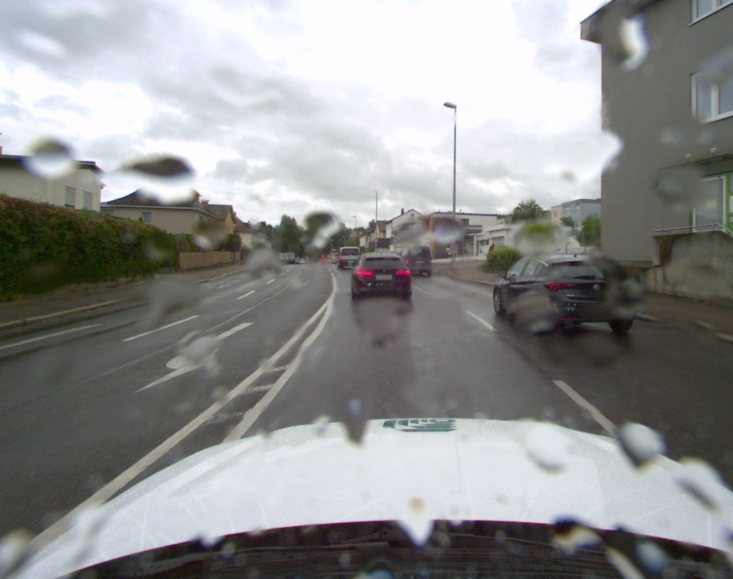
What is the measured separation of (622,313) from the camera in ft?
20.9

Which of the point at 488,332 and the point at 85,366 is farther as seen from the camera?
the point at 488,332

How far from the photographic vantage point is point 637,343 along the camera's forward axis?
6.73 metres

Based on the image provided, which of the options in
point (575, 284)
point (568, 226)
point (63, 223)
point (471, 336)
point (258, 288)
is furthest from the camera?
point (568, 226)

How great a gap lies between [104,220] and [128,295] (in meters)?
3.40

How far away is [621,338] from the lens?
6935 millimetres

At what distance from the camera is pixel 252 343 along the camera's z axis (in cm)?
773

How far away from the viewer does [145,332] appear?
29.6 ft

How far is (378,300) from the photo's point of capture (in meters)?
13.1

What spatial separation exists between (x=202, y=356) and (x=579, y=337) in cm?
580

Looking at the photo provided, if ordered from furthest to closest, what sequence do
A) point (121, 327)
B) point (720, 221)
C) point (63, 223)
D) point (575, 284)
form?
point (63, 223), point (720, 221), point (121, 327), point (575, 284)

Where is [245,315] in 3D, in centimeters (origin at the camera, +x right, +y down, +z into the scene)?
(-279, 57, 1100)

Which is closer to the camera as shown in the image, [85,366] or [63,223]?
[85,366]

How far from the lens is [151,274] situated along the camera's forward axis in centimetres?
2220

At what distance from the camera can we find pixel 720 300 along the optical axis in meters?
10.4

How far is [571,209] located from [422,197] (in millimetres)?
58789

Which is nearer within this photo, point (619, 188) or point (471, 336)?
point (471, 336)

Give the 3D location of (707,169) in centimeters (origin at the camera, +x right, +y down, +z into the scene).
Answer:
(1018, -353, 1193)

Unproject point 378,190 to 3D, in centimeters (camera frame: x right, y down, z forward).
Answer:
(196, -1401, 6221)

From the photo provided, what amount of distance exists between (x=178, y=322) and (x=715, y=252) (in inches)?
512

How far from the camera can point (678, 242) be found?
11.8m

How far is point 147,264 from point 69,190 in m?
17.3

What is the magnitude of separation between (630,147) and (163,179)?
5137 cm
